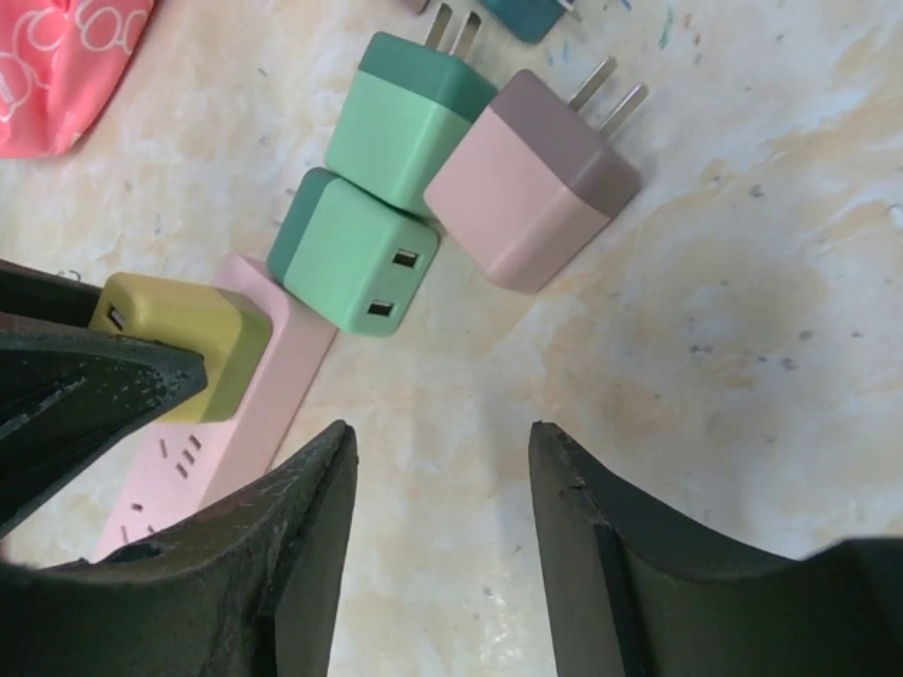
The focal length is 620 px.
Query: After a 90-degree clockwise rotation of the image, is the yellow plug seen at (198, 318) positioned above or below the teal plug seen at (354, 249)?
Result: above
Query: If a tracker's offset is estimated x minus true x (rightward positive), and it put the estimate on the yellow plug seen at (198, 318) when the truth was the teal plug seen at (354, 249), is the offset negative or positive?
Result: negative
